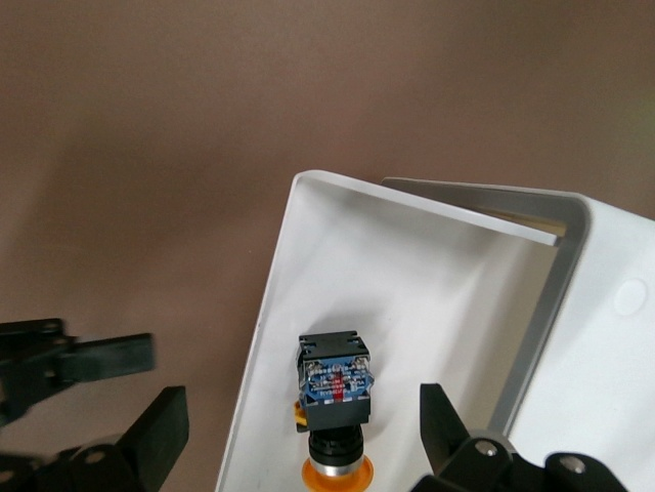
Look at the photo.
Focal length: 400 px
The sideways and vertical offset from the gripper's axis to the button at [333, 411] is 1.3 centimetres to the right and 3.0 centimetres down.
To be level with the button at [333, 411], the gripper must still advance 3.8 centimetres.
